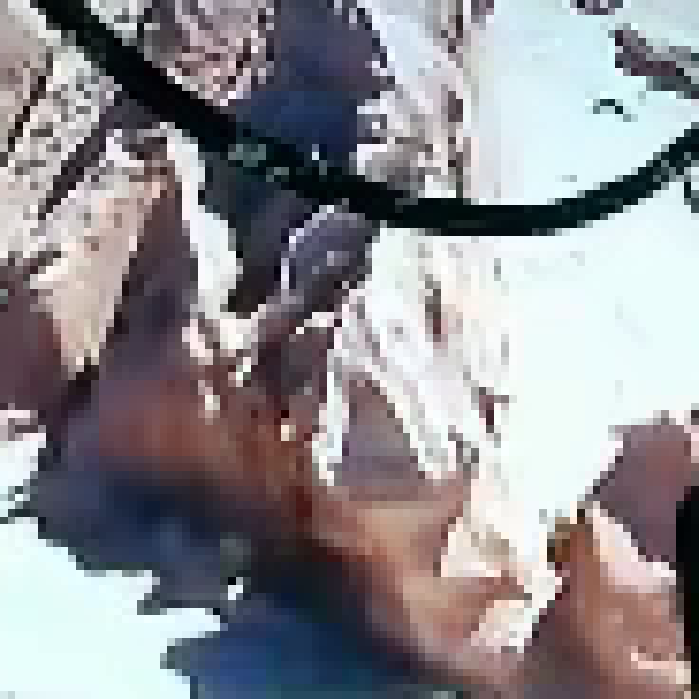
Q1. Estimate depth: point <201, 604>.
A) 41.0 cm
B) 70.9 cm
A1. A

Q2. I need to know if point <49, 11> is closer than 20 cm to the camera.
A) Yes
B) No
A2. B

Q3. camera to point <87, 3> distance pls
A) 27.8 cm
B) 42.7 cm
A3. B

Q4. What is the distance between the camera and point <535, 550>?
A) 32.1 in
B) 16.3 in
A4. B

